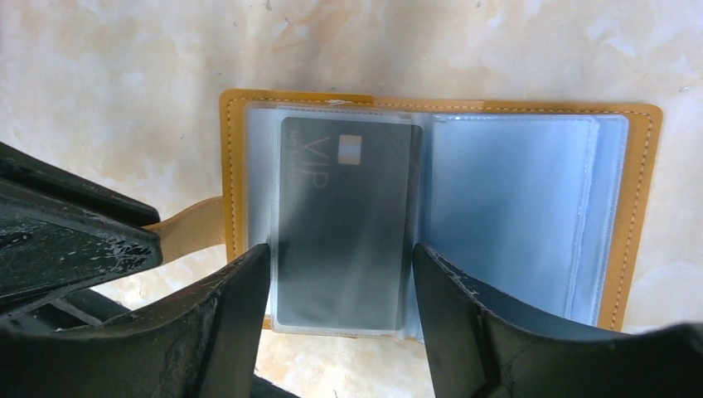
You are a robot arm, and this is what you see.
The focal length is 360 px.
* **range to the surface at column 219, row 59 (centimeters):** 16.6
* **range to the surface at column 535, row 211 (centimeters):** 13.2
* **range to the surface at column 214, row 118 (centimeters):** 17.1
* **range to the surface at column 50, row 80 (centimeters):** 19.5
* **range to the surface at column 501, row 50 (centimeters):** 13.4
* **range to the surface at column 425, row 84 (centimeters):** 14.3
